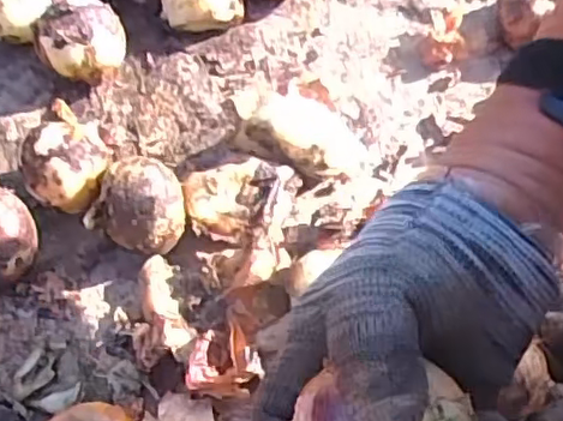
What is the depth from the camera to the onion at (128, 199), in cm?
46.0
